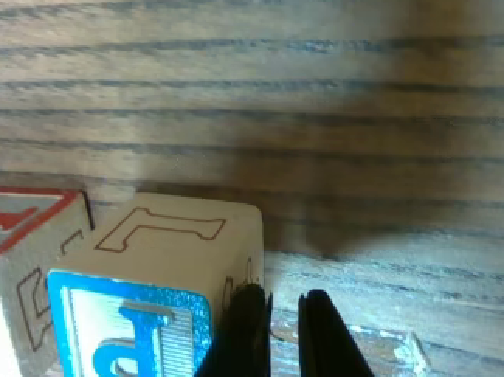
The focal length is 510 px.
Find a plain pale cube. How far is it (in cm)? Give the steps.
Location: (141, 287)
Edge pixels: (51, 301), (227, 301)
Size in pixels = 227 − 51 = 176 px
Physical size ≈ 3.0 cm
Depth = focal length × physical size ÷ size in pixels = 510 × 3.0 ÷ 176 = 8.7 cm
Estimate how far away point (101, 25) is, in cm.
10.0
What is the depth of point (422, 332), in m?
0.11
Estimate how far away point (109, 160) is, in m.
0.11
